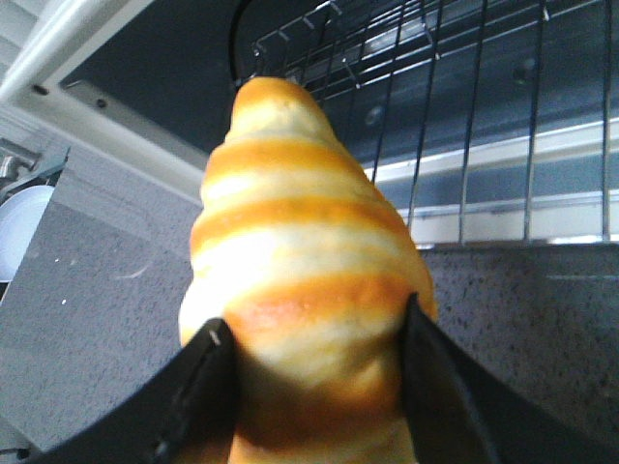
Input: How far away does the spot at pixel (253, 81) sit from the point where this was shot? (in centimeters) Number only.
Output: 13.7
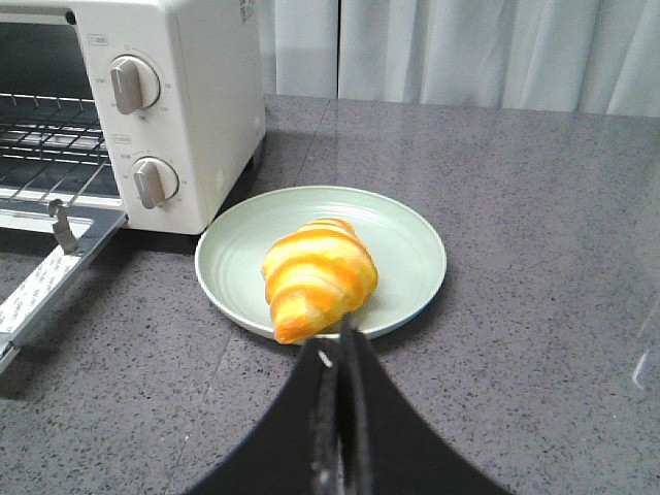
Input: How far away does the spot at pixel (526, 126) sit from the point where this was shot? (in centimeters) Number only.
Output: 67.4
